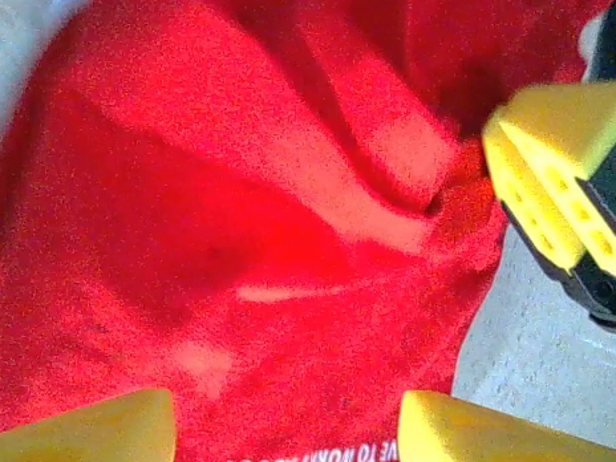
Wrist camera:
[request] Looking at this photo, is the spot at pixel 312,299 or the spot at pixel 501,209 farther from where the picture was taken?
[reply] spot at pixel 501,209
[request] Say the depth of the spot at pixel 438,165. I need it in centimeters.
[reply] 18.7
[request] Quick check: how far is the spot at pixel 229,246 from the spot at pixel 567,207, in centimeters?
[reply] 11.1
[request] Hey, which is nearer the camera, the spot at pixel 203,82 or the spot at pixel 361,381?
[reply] spot at pixel 203,82
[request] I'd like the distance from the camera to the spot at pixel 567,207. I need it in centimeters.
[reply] 17.2
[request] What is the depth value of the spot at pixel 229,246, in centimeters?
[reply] 15.1
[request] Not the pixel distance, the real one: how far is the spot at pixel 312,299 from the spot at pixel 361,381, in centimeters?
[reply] 5.9
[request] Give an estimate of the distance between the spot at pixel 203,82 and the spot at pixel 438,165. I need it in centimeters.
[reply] 9.2
